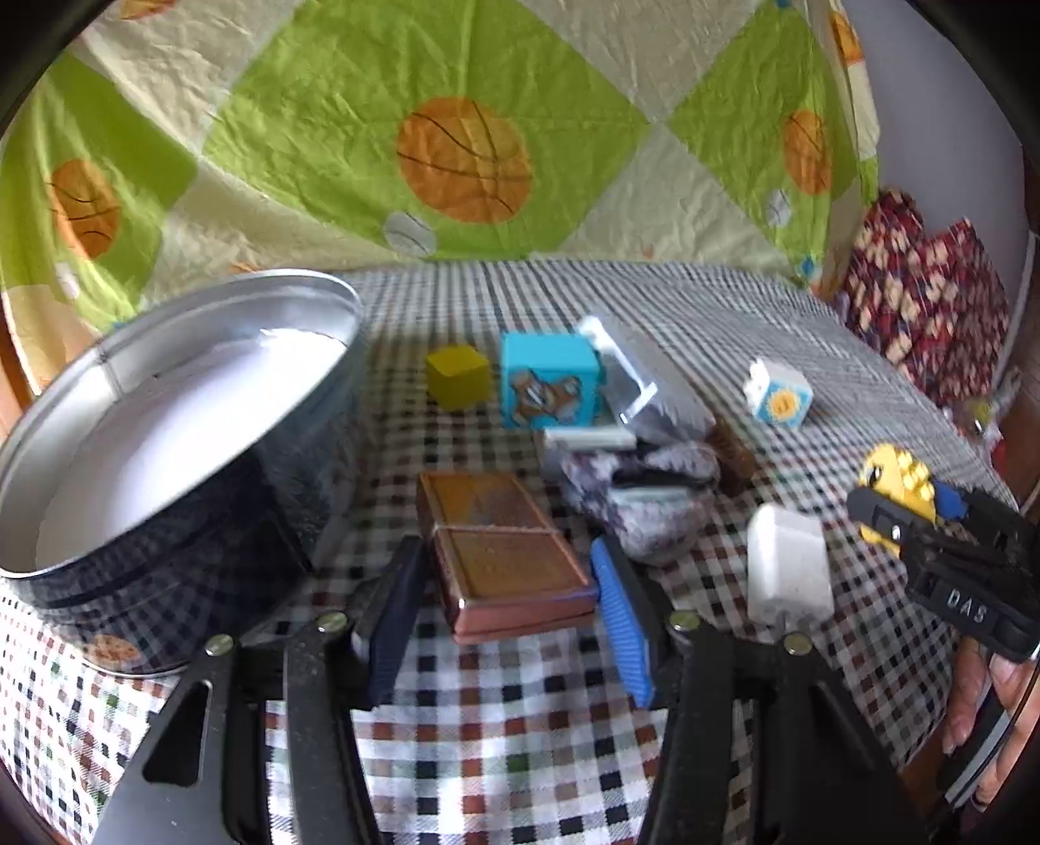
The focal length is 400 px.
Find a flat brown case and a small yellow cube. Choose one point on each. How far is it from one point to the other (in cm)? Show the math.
Flat brown case: at (507, 553), depth ≈ 11.2 cm
Small yellow cube: at (457, 376), depth ≈ 20.9 cm
Offset across the image ≈ 7.3 cm
Depth offset = 20.9 − 11.2 = 9.7 cm
Straight-line distance = √(offset across the image² + depth offset²) = √(7.3² + 9.7²) = 12.1 cm
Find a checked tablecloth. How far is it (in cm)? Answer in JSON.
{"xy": [520, 748], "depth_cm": 9.3}
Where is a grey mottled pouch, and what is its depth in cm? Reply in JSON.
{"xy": [641, 501], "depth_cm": 13.5}
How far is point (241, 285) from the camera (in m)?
0.232
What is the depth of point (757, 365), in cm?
23.4
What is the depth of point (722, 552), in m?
0.150
